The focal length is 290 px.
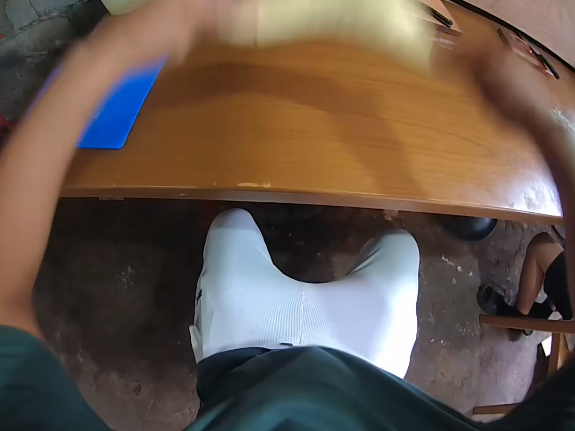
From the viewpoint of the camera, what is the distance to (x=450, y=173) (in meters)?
0.42

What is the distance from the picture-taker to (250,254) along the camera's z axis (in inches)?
25.00

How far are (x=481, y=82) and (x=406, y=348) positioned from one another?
0.54 m

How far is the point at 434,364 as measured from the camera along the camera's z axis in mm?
1022

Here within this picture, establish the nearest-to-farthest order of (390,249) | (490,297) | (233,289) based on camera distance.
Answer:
1. (233,289)
2. (390,249)
3. (490,297)

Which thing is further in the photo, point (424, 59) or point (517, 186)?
point (517, 186)

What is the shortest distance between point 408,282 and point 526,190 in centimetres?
33.6

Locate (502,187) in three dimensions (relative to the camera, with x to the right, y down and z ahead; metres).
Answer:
(0.402, -0.057, 0.431)

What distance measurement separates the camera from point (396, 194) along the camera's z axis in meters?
0.42

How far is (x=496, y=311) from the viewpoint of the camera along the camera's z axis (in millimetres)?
1078

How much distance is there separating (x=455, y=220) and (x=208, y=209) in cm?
112.4

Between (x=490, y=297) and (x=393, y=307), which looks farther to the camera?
(x=490, y=297)

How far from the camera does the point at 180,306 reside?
1.04m

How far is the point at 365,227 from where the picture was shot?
121.9 centimetres

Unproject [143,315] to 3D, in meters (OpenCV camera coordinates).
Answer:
(-0.602, 0.411, 1.047)

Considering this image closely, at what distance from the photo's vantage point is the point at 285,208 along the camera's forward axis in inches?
45.65

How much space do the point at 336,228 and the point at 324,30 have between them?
3.189 feet

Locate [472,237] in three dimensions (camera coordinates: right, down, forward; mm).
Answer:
(910, 101, 1212)

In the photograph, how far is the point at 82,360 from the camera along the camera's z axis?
3.247ft

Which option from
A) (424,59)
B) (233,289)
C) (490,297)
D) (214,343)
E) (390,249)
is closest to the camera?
(424,59)

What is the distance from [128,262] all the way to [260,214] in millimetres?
617

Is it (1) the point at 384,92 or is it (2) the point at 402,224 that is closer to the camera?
(1) the point at 384,92

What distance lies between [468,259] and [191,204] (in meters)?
1.26
